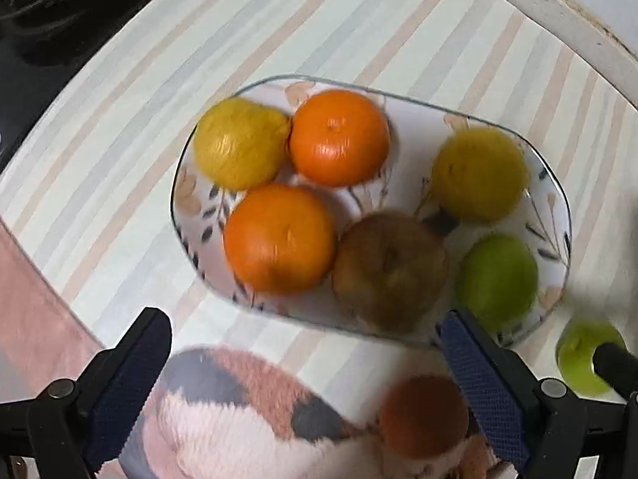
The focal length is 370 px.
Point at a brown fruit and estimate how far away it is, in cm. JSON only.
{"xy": [390, 270], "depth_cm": 17.6}
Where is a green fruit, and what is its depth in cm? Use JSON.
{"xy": [498, 277], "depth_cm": 18.7}
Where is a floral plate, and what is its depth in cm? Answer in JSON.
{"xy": [552, 213], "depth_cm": 22.8}
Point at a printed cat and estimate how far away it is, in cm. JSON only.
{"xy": [302, 448], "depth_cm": 21.4}
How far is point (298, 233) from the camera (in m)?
0.192
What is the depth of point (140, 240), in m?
0.251
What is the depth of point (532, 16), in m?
0.296
